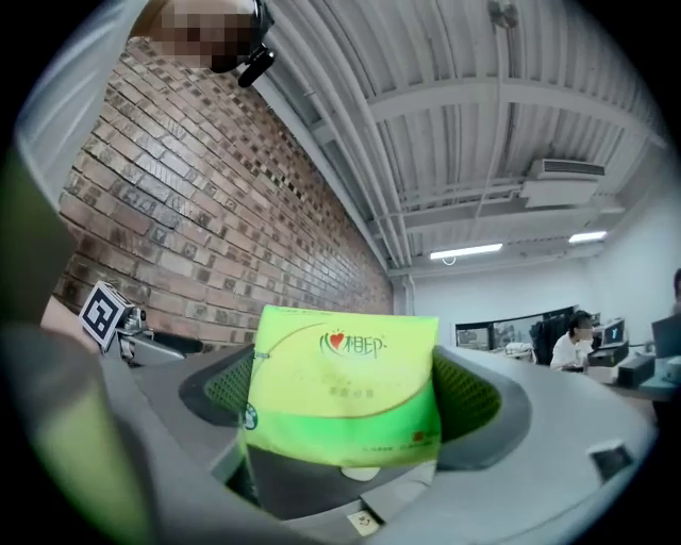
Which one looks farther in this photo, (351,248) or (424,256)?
(424,256)

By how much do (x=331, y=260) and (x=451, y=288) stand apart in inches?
120.93

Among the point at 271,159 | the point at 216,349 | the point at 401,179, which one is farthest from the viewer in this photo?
the point at 401,179

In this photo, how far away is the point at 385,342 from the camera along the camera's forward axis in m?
0.098

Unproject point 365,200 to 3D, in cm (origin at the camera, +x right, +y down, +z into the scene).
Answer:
(35.8, -103.1, 223.9)

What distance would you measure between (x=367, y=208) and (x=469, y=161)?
152.6 centimetres

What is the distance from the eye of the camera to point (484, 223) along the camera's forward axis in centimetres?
202.3

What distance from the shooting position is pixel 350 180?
194.6cm

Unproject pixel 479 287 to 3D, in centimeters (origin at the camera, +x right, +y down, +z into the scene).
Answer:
(287.9, 36.0, 273.6)

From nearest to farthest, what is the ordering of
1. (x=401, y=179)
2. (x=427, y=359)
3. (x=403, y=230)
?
(x=427, y=359), (x=401, y=179), (x=403, y=230)

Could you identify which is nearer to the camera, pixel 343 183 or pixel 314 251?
pixel 314 251

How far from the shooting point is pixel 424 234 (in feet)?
8.787

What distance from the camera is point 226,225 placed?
541 millimetres

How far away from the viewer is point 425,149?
1388mm

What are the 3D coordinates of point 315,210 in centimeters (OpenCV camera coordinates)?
(-18.8, -44.2, 112.5)

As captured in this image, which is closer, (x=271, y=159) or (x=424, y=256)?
(x=271, y=159)

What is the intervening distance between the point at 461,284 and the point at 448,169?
8.027ft

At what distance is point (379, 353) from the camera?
95 millimetres

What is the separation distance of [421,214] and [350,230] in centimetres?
125.3

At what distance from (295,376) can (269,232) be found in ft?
2.534

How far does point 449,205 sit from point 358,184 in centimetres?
123.2

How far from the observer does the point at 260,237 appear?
69.0cm

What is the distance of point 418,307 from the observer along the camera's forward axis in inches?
129.88
